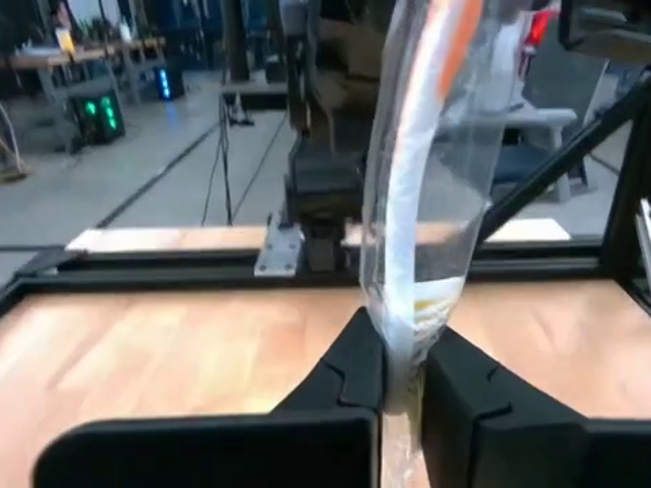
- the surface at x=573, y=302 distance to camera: 478 mm
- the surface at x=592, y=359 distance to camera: 396 mm
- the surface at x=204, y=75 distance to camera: 5958 mm
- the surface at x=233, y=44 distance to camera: 1071 mm
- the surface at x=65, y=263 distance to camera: 585 mm
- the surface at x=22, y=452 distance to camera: 351 mm
